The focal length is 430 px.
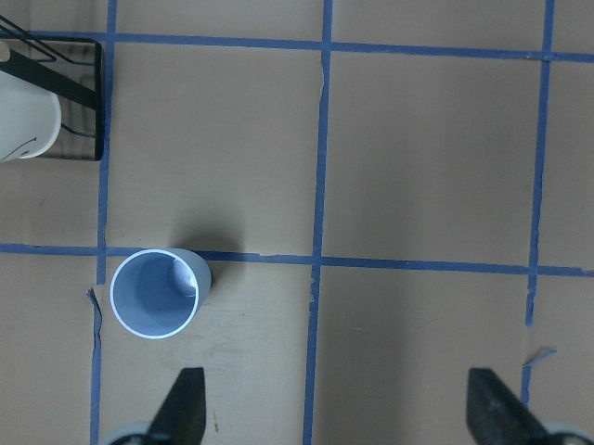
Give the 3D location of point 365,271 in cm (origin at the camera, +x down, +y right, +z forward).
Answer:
(5.6, 7.2, 48.2)

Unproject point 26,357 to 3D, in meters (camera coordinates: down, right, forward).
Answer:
(0.155, -0.313, 0.487)

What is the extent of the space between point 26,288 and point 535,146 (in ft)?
1.949

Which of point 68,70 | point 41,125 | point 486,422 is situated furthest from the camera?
point 68,70

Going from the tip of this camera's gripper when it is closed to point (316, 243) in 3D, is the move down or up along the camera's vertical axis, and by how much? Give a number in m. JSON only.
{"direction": "up", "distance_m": 0.034}

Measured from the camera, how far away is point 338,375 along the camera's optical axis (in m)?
0.485

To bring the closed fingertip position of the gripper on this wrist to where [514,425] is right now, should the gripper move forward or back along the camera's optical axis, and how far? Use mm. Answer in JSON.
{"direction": "back", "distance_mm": 47}

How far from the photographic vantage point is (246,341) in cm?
48.5

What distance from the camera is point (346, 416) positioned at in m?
0.486

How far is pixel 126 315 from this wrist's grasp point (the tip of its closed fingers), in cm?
30.2

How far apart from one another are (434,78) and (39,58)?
0.439 metres

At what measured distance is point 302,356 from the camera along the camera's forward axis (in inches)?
19.08

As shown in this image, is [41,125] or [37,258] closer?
[41,125]

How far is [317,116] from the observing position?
1.570ft

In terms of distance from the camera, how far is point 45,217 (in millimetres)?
483

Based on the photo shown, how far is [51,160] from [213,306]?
0.803ft

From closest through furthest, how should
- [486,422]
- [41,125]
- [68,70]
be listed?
[486,422] < [41,125] < [68,70]

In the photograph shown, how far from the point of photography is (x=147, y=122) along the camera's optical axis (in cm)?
48.0

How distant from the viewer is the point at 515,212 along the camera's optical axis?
47.9cm

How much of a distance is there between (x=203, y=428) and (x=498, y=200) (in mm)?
429

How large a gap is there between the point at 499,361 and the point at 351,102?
0.335 meters

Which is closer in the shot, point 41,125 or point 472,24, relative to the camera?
point 41,125

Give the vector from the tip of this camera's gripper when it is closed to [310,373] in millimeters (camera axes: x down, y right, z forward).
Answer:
(113, -1, 325)

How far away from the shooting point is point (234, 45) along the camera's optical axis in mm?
478

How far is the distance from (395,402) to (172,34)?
48.4 cm

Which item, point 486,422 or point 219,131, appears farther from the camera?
point 219,131

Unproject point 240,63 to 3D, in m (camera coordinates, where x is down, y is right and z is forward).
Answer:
(-0.176, -0.067, 0.478)
